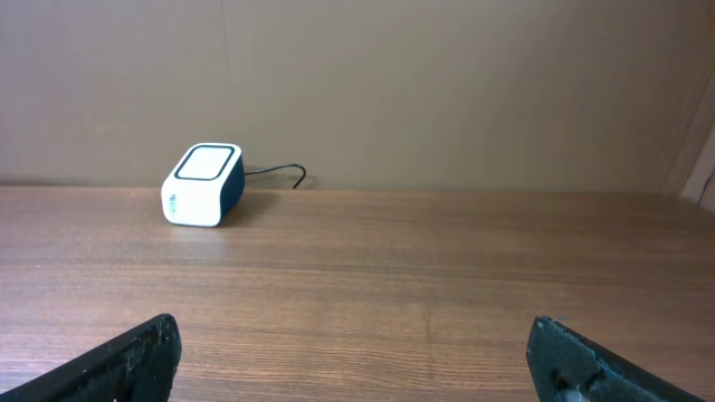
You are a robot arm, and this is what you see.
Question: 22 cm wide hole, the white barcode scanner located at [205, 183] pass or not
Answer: Yes.

